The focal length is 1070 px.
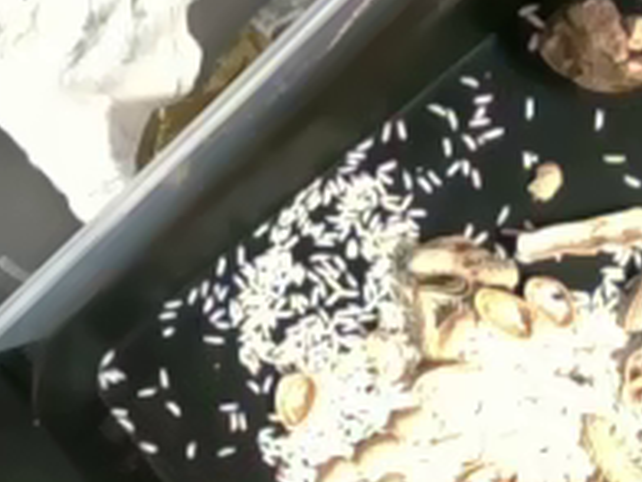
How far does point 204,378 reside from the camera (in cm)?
38.7

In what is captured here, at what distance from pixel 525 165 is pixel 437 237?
0.127 feet

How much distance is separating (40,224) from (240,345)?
8.8 cm

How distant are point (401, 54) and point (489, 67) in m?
0.031

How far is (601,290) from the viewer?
369mm

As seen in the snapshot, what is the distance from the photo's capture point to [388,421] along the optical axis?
0.376m

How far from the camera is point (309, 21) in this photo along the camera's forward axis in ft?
0.932

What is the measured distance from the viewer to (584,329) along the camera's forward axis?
1.209 ft

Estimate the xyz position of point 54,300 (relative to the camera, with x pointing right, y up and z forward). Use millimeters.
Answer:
(-83, -18, 323)

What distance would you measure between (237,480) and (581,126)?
0.565 feet

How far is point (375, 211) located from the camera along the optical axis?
1.244ft

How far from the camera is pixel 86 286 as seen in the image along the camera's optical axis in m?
0.346

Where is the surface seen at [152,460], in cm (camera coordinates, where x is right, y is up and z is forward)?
(-6.3, -8.1, 38.9)

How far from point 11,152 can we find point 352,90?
131 millimetres

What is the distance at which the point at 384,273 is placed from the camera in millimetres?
378

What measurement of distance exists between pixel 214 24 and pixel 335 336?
0.395 ft

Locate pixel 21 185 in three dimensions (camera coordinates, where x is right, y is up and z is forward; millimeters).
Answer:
(-114, 21, 394)

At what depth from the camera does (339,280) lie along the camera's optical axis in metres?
0.380
